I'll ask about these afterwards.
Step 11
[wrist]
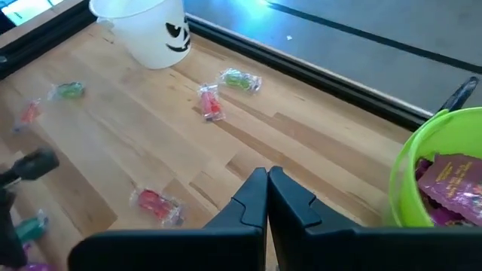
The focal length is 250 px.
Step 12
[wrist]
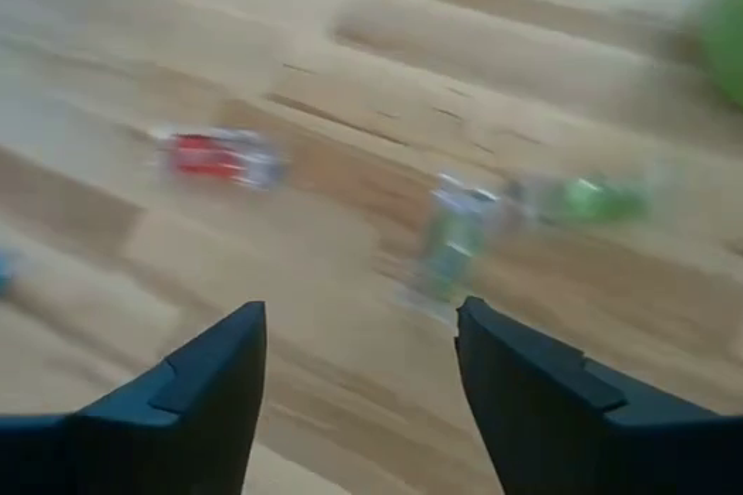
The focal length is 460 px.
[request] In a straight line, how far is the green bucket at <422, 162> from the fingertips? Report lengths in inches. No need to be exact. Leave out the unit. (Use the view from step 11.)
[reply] 8
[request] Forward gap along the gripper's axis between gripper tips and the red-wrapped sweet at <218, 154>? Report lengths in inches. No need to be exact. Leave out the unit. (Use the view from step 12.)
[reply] 7
